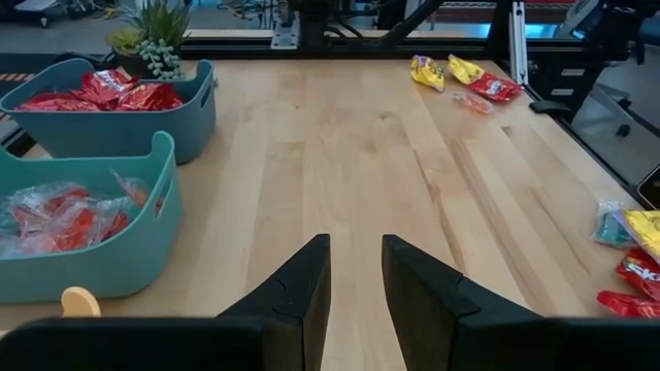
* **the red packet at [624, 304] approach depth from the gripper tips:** 11 centimetres
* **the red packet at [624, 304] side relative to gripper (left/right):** right
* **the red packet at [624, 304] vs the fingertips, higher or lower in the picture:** lower
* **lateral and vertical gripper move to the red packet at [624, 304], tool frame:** 21 centimetres to the right, then 11 centimetres down
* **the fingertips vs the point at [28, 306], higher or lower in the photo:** higher
